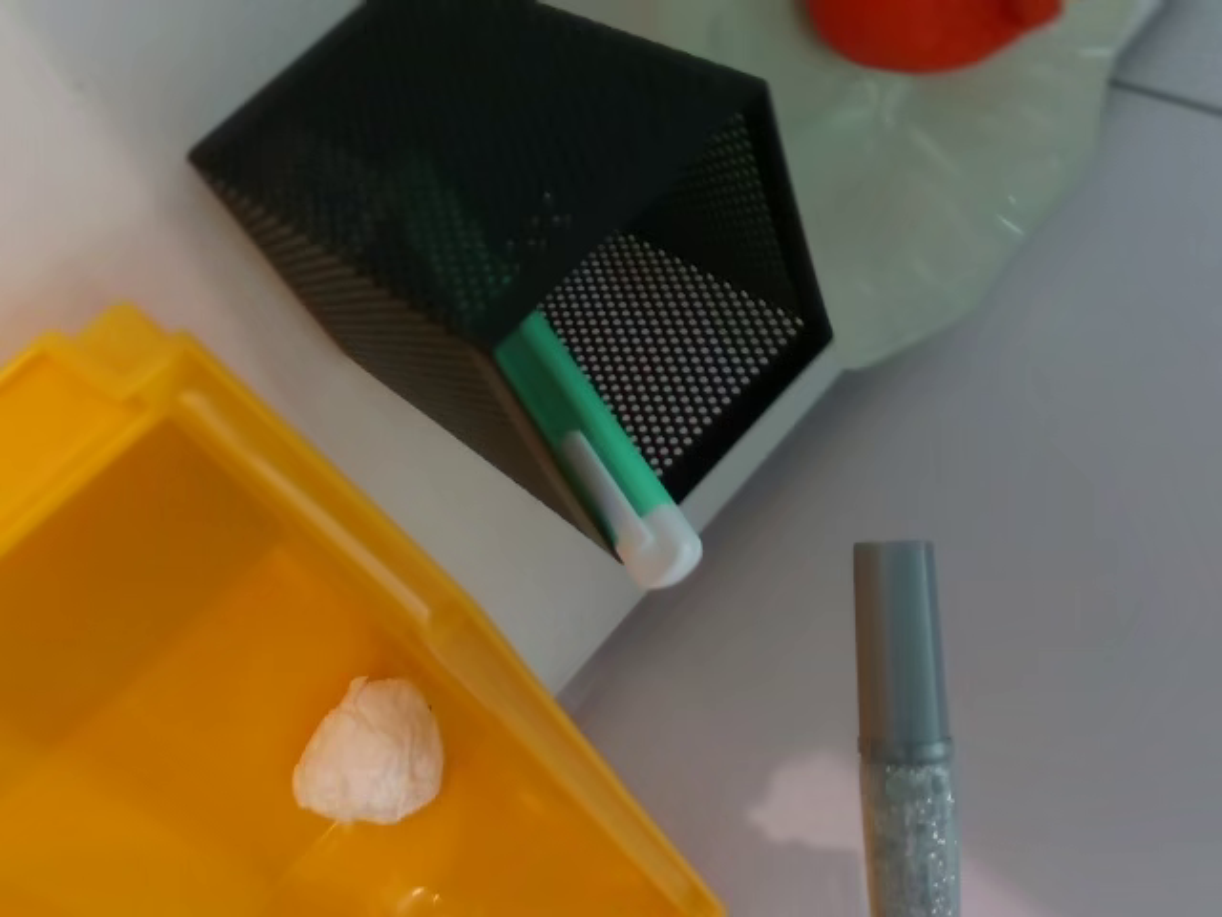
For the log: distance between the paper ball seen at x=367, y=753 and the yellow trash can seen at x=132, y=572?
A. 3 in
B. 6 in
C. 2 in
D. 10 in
A
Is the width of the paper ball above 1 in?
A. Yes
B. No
A
